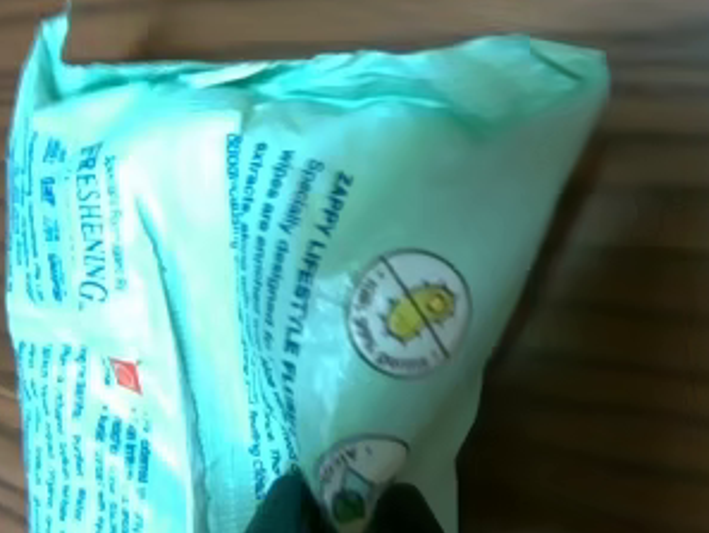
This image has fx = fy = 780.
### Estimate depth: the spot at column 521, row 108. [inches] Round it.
3 inches

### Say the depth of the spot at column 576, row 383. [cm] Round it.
10 centimetres

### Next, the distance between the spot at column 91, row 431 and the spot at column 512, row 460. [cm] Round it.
6 centimetres

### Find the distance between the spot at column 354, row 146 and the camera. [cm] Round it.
8 centimetres

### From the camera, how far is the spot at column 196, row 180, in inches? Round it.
3 inches

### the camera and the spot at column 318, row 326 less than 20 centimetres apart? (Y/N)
Y

